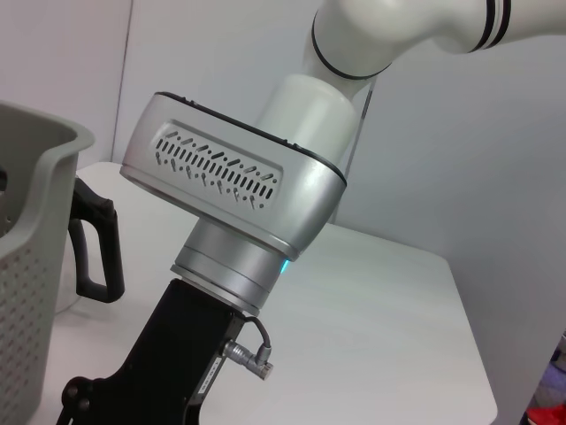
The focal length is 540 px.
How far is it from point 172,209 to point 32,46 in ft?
0.87

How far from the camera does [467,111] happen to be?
0.78m

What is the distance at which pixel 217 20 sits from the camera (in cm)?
82.0

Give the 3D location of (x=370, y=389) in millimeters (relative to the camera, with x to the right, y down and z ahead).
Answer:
(82, 153, 478)

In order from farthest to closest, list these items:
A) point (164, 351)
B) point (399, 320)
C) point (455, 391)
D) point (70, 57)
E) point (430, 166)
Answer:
1. point (430, 166)
2. point (70, 57)
3. point (399, 320)
4. point (455, 391)
5. point (164, 351)

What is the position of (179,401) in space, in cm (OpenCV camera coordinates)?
(-4.8, 9.3, 27.1)

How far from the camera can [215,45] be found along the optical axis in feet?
2.73

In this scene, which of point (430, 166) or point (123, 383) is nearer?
point (123, 383)

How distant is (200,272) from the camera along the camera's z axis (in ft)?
0.92

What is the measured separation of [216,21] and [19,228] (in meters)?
0.63

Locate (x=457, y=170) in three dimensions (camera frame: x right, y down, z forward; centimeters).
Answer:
(26.8, -6.7, 80.3)

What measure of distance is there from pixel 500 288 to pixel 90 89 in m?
0.68

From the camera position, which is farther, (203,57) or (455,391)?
(203,57)

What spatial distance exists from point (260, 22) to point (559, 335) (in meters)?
0.66

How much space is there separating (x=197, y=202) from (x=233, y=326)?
0.07 metres

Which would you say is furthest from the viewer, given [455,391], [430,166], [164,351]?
[430,166]

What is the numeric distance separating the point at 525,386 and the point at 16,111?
0.83 m

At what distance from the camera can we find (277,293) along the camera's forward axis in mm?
604

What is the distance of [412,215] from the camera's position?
0.84m

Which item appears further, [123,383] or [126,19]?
[126,19]

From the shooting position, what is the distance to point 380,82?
31.25 inches

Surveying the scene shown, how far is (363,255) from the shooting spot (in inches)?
30.52

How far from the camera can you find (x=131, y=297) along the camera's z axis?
52.3 cm
